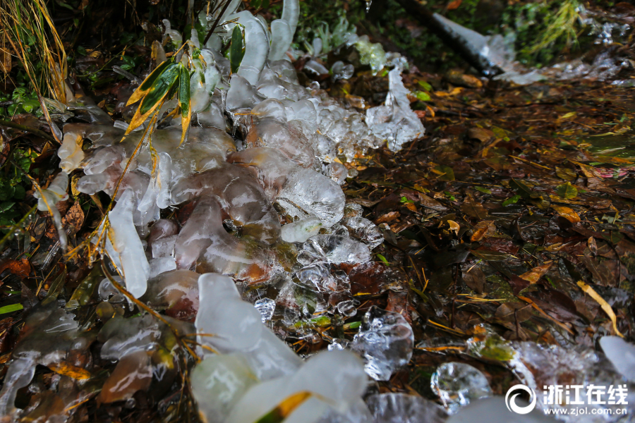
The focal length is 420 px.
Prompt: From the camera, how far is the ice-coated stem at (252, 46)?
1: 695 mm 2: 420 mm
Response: 1

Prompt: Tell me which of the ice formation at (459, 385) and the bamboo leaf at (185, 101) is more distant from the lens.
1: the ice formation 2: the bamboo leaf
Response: 2

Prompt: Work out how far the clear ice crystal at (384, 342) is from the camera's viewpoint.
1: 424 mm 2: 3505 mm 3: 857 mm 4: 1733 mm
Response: 1

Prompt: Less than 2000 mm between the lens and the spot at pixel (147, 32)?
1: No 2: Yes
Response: 2

